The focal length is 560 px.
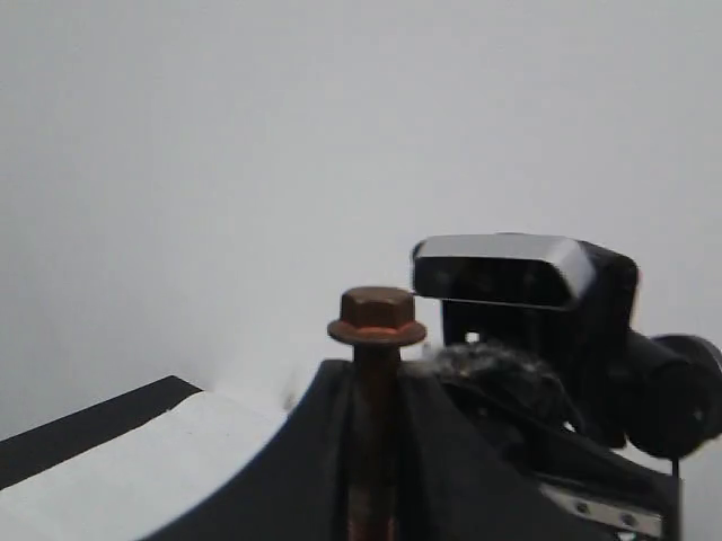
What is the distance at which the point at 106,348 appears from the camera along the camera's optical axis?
0.949m

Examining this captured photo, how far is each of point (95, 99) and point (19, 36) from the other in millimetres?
193

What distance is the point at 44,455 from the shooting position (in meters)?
0.641

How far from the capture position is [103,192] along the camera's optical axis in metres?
0.906

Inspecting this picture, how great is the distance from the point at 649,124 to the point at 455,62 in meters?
0.215

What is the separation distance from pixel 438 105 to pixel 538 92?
113 millimetres

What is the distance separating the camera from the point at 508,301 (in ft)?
0.727

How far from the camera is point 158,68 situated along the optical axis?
2.726ft

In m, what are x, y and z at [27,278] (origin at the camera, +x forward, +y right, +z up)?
(0.996, -0.592, -0.058)

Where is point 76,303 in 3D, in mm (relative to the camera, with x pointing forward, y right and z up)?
(961, -489, -99)

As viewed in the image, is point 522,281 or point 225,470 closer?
point 522,281

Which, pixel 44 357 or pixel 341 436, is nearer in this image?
pixel 341 436

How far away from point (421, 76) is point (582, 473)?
539 mm

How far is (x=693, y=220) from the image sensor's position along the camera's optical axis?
563mm

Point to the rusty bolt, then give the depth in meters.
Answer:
[377, 333], 0.104 meters

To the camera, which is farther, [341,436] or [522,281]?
[522,281]

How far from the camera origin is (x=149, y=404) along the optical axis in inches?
32.21

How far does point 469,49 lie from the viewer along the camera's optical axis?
0.630 metres
